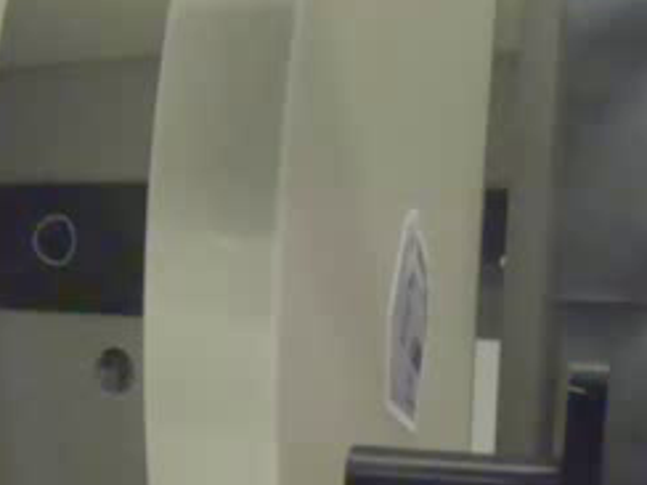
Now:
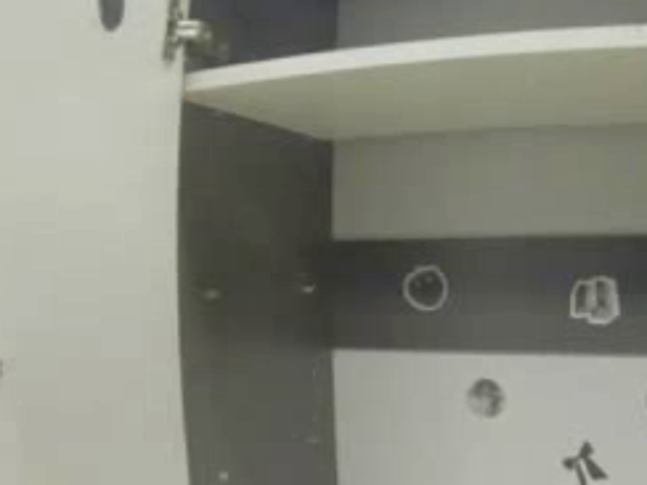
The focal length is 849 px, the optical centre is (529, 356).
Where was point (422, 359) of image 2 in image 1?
[52, 326]
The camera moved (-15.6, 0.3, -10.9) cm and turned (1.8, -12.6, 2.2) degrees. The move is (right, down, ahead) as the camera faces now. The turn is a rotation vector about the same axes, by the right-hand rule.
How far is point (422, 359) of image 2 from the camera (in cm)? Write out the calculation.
Match in image 1: (52, 326)
Lens distortion: too large to triangulate
Estimated depth ≈ 84.4 cm
